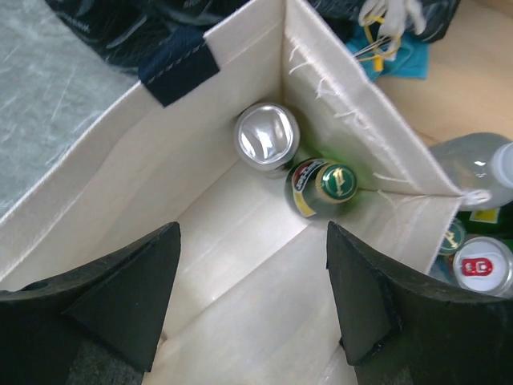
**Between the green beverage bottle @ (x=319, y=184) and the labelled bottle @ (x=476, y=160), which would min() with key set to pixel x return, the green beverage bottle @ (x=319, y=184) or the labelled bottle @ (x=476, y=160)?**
the green beverage bottle

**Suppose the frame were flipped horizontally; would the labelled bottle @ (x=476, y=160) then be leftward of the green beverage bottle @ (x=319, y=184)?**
yes

